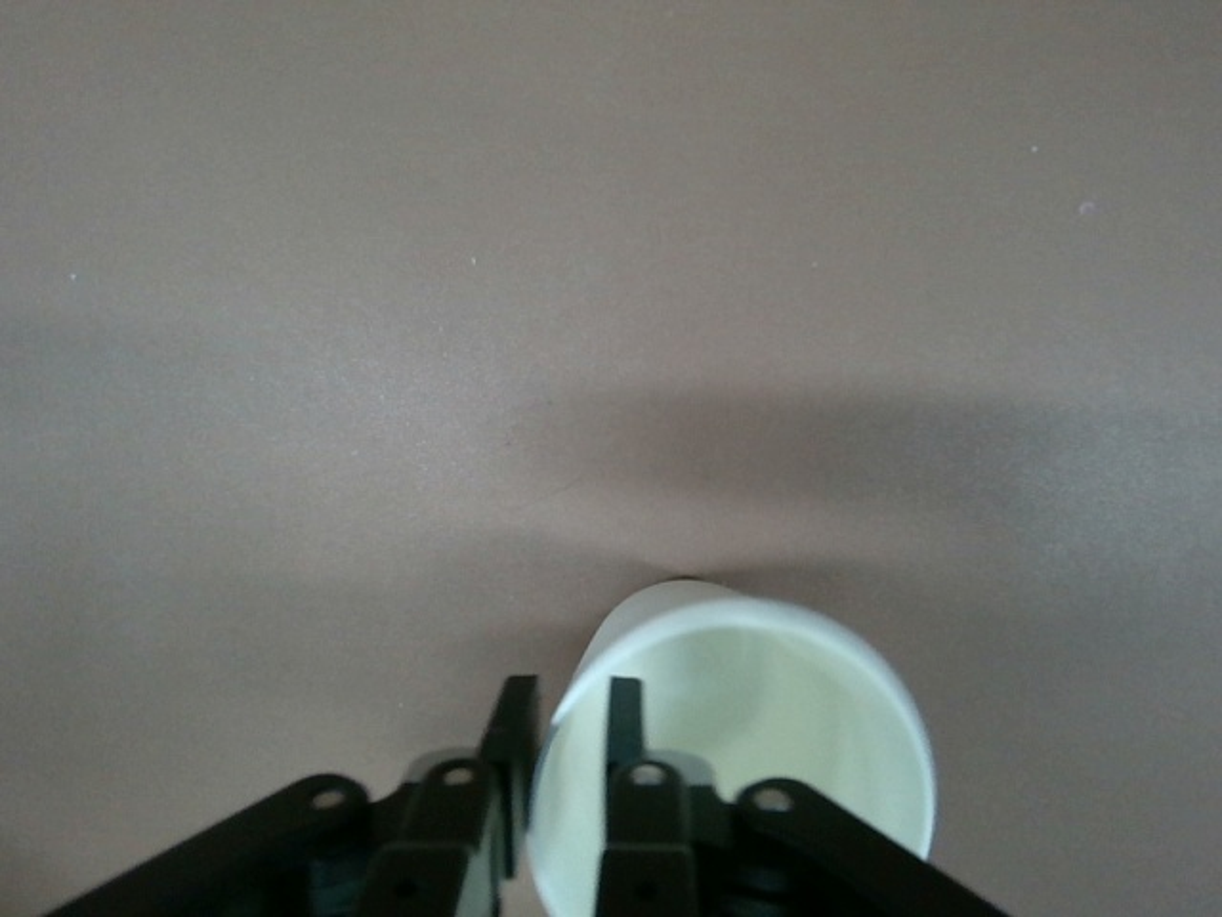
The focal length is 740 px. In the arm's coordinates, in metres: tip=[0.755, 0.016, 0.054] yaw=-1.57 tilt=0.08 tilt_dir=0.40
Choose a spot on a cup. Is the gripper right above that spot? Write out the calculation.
Cup: at (766, 688)
Going straight down, the gripper lands at: (570, 746)
Offset right in the picture ~ 0.049 m
Offset up in the picture ~ 0.001 m
Picture right, in the arm's axes = (cos(yaw), sin(yaw)) = (cos(-1.57), sin(-1.57)) = (0.001, -1.000)
Picture up, in the arm's axes = (-sin(yaw), cos(yaw)) = (1.000, 0.001)
Move = offset right * picture right + offset up * picture up = 0.049 * (0.001, -1.000) + 0.001 * (1.000, 0.001) = (0.001, -0.049) m
Target = tip + move = (0.755, 0.016) + (0.001, -0.049) = (0.756, -0.033) m
Distance to move = sqrt(0.001**2 + (-0.049)**2) = 0.049 m
Lined up (within 0.02 m)? 0.049 >= 0.02, so no
